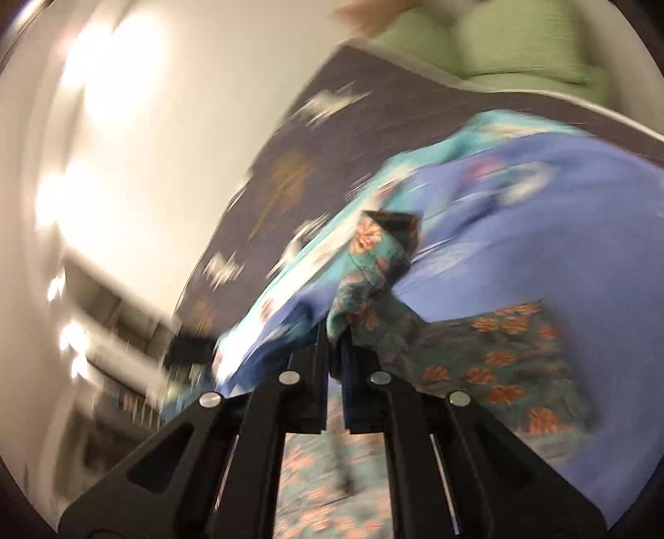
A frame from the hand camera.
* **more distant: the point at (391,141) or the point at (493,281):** the point at (391,141)
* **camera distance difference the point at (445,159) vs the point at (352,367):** 15 in
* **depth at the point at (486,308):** 8 in
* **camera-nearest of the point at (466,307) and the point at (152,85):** the point at (466,307)
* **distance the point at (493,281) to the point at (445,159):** 14 in
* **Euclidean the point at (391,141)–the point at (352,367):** 32 in
